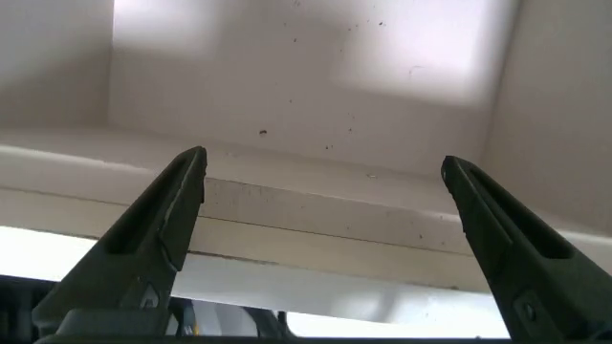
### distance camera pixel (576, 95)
7.5 in.

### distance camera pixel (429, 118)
10.8 in.

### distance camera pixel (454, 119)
10.8 in.

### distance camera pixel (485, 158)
10.5 in.

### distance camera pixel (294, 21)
10.0 in.

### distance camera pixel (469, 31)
10.3 in.

